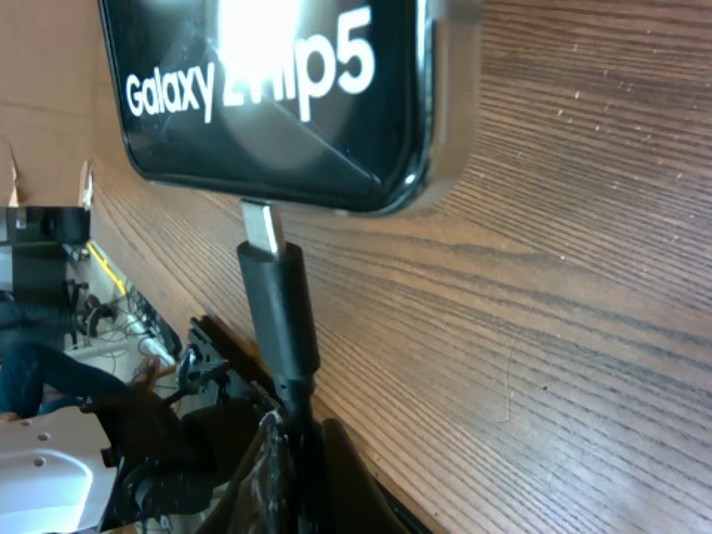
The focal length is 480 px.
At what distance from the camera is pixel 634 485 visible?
243 millimetres

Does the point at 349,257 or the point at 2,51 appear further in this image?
the point at 2,51

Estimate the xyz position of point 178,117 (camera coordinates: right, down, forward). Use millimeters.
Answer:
(-26, -22, 69)

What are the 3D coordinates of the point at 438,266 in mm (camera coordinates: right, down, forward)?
(51, -1, 309)

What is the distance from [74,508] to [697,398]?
1.095ft

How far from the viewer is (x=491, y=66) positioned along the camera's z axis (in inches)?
10.73

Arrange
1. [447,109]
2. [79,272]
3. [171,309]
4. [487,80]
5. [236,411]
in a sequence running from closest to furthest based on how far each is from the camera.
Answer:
[447,109] < [487,80] < [236,411] < [171,309] < [79,272]

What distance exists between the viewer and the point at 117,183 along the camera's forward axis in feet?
2.212

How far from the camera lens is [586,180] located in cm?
24.5

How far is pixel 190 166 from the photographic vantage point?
0.071 m

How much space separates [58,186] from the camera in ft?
2.370

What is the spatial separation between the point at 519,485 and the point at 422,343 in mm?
99

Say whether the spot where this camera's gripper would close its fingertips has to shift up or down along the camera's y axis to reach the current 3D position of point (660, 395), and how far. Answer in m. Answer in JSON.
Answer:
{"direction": "down", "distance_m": 0.025}

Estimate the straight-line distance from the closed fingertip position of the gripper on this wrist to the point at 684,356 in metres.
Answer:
0.201

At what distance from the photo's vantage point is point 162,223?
581 millimetres

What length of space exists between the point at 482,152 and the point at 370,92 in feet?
0.825

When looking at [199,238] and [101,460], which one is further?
[199,238]

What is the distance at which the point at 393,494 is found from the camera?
352 millimetres

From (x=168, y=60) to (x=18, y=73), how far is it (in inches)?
29.78

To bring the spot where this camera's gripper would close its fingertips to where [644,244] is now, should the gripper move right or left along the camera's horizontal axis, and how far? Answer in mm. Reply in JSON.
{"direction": "right", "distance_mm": 139}

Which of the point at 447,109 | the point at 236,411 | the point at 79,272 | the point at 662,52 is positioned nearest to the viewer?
the point at 447,109

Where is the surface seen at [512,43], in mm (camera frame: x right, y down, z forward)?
(83, -120, 264)

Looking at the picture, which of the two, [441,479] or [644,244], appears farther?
[441,479]

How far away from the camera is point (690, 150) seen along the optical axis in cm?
21.6

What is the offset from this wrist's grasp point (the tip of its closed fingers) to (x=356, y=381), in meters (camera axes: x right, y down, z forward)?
(0.008, 0.053, 0.274)

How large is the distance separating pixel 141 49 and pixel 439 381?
0.282 metres

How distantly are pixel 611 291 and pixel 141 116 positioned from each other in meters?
0.232
